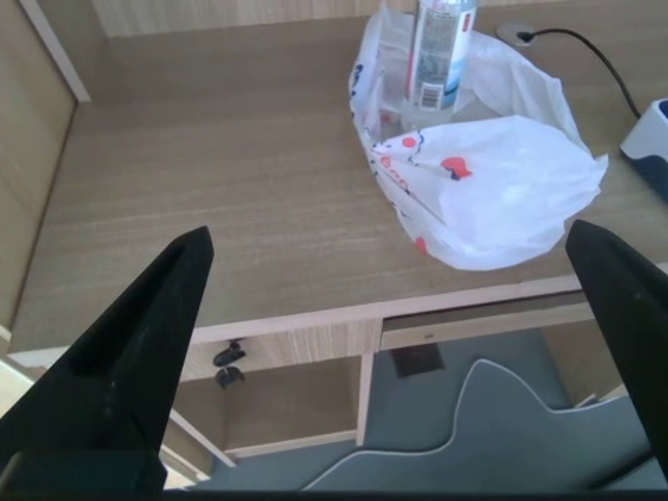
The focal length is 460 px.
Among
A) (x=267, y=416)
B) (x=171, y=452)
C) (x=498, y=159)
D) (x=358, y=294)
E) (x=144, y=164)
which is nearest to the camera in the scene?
(x=498, y=159)

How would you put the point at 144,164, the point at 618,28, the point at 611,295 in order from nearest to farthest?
1. the point at 611,295
2. the point at 144,164
3. the point at 618,28

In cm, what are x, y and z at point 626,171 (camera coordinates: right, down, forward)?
(32.0, -8.5, 49.3)

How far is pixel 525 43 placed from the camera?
629mm

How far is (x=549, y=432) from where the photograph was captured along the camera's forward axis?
100.0 cm

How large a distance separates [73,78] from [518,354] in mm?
1041

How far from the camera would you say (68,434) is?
0.237ft

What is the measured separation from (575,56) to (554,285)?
1.267ft

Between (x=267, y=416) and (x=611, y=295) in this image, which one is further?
(x=267, y=416)

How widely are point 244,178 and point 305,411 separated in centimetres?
57.8

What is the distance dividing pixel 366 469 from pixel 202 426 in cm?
39.5

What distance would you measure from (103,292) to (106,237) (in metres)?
0.06

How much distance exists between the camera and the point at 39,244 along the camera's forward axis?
1.435 ft

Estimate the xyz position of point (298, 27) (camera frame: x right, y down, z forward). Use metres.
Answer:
(-0.049, -0.314, 0.658)

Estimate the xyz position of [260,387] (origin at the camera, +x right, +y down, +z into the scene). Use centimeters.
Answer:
(-14.7, 28.2, 92.9)

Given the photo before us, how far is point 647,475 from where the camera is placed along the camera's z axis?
0.95m

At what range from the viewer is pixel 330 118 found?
54.1 centimetres

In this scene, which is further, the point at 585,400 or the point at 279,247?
the point at 585,400

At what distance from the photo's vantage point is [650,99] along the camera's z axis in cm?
57.3

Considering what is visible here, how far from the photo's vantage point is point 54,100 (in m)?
0.51

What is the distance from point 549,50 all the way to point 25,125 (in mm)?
644

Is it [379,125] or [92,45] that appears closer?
[379,125]

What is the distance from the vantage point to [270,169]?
49.3 centimetres
